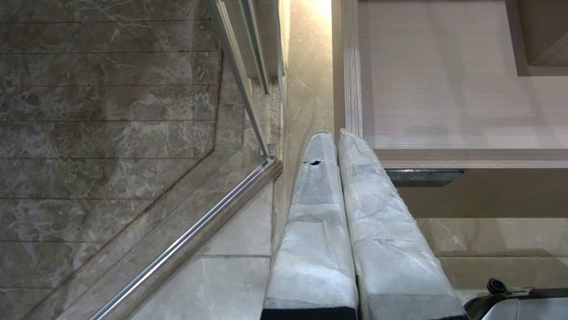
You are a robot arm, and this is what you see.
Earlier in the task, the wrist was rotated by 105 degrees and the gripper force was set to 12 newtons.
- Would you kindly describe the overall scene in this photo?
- The view shows what looks like a bathroom, with brown marbled tiles and a metal-framed enclosure on the left. On the right is an open drawer or cabinet with a pale, finely ribbed interior. Two gripper fingers wrapped in whitish material reach in from the bottom.
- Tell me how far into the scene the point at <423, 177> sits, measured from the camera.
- Somewhere near 272 mm.
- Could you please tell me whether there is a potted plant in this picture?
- No, there is no potted plant in this picture.
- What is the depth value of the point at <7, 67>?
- Somewhere near 777 mm.
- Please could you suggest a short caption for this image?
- Wrapped gripper fingers beside an open drawer
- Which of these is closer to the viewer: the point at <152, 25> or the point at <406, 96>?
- The point at <406, 96>, I think.
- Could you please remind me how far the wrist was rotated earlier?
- The wrist was rotated by 105 degrees.
